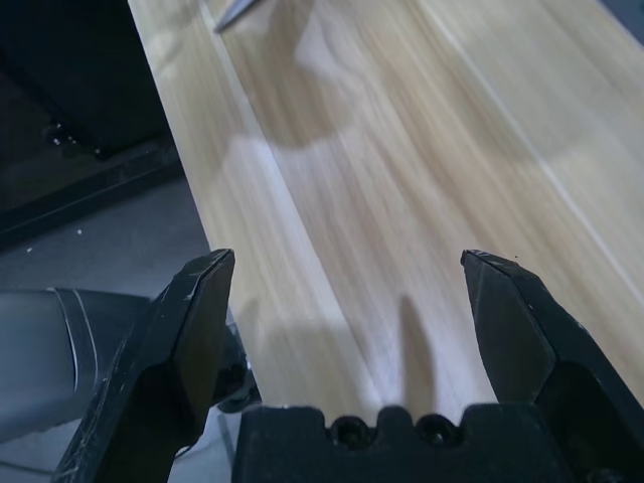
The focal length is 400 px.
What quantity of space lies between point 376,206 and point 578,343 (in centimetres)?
14.7

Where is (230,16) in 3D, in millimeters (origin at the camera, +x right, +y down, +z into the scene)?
(-61, -155, 279)

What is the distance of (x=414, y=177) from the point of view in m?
0.23

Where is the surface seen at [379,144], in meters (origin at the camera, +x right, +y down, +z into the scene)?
(0.036, -0.055, 0.235)

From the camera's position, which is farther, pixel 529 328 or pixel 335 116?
pixel 335 116

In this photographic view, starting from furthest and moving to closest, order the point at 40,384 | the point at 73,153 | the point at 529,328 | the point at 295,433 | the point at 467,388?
the point at 73,153 → the point at 40,384 → the point at 467,388 → the point at 529,328 → the point at 295,433

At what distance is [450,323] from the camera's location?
195 mm

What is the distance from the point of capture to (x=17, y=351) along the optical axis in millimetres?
228

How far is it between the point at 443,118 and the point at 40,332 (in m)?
0.28

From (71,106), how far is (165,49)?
0.66 m

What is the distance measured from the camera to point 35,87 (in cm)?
72.5

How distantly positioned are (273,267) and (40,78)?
757 mm

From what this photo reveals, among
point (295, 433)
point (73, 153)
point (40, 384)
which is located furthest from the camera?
point (73, 153)

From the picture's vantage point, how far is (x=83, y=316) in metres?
0.26

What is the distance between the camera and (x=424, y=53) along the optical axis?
0.841ft

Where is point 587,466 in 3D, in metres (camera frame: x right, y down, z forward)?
(0.049, 0.042, 0.072)

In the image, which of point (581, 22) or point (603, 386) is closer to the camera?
point (603, 386)

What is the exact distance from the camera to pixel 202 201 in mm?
229

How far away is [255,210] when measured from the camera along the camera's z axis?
8.83 inches

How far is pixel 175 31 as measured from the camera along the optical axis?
0.28m

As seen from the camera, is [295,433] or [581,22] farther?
[581,22]

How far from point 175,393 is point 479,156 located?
206mm

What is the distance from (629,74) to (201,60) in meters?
0.27
